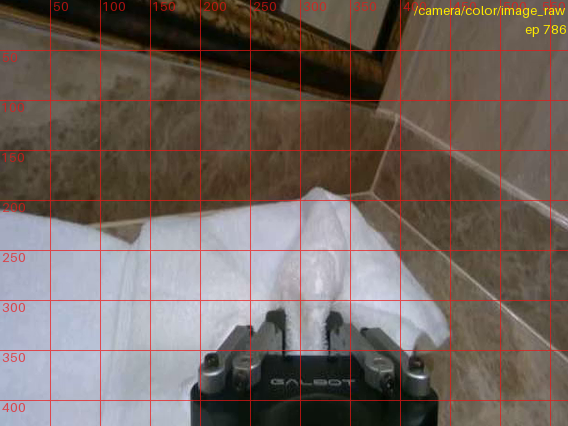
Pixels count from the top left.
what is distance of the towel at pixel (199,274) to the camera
21.3 cm
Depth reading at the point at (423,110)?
51.8 cm
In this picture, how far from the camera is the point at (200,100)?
29.9 cm
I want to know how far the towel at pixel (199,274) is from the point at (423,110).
45.4 cm
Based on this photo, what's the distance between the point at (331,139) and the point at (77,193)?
31.1 cm
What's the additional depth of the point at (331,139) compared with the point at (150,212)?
13.0 cm
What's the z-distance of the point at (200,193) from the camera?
34.2 cm
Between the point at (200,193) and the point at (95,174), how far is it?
10.4 cm
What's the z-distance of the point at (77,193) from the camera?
26.1 cm
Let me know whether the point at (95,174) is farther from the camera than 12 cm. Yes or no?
yes
